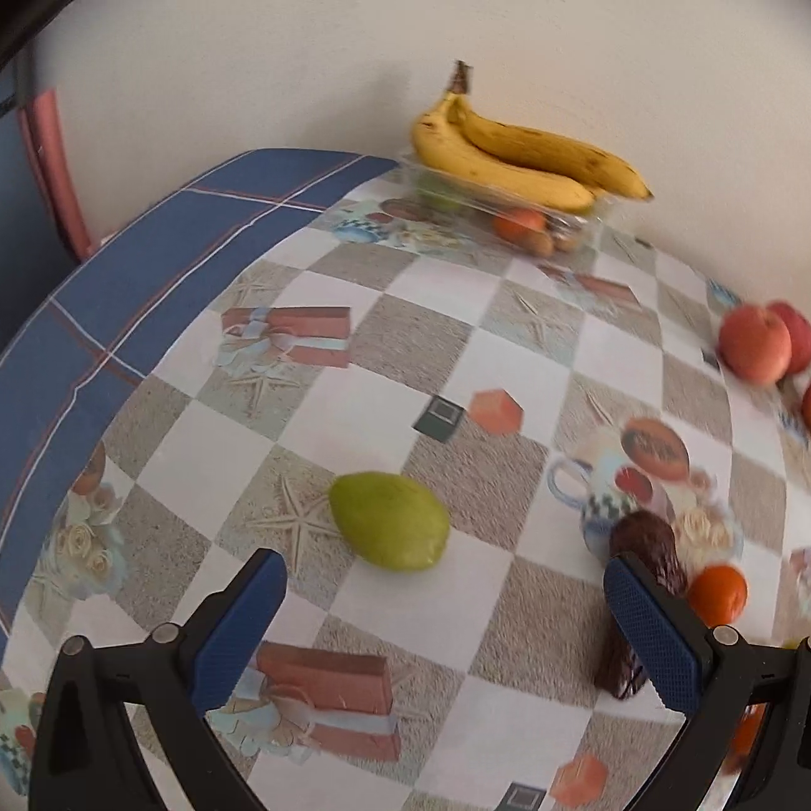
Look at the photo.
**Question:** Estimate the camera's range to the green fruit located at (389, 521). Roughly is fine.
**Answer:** 136 mm

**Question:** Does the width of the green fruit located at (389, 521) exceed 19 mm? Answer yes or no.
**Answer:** yes

